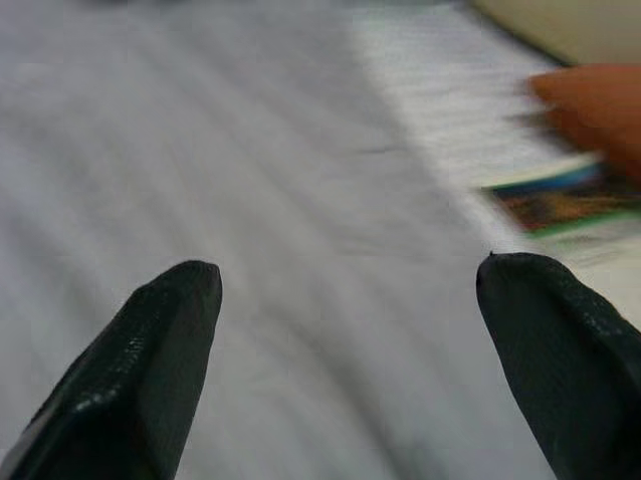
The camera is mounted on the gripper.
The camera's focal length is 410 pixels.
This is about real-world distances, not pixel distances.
point (608, 206) / point (443, 397) distance: 40.4 cm.
point (453, 99) / point (257, 243) distance: 46.8 cm.
point (52, 159) / point (493, 135) distance: 55.2 cm.
less depth (point (52, 159) vs point (513, 166)): Point (52, 159).
nearer to lens (point (257, 243) / point (443, 397)): Point (443, 397).
